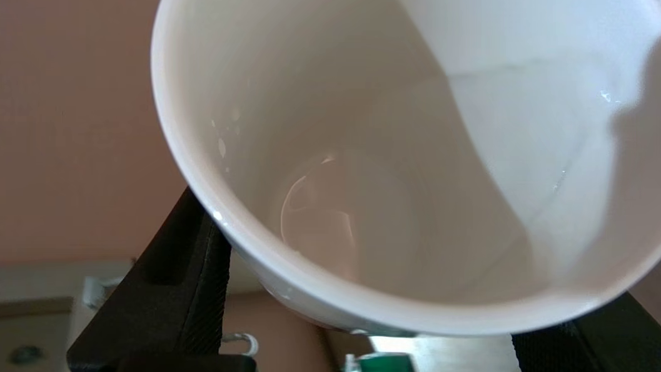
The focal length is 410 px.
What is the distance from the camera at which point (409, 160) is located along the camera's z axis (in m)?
0.141

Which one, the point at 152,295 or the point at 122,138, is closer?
the point at 152,295

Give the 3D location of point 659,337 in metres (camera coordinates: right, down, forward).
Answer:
(0.058, 0.027, 0.071)

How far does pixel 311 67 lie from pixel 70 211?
0.313 m

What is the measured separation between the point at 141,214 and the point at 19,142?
112mm

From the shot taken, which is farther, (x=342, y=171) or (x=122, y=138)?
(x=122, y=138)

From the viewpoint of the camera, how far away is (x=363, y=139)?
0.148 metres

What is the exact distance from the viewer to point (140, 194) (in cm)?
35.4

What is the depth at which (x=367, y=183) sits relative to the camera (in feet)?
0.492

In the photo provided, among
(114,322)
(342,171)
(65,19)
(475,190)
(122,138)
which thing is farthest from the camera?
(122,138)

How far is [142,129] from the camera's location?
31.5 cm

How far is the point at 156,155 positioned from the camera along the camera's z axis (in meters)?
0.335

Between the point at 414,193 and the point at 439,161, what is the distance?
0.054 feet

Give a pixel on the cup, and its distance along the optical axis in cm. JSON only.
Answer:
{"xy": [426, 143], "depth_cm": 13.3}

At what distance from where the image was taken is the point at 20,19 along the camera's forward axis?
24.1cm

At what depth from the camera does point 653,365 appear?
0.067 metres

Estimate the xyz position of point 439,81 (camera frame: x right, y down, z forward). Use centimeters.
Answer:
(3.2, -3.1, 12.1)

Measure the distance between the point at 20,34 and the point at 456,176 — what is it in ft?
0.903
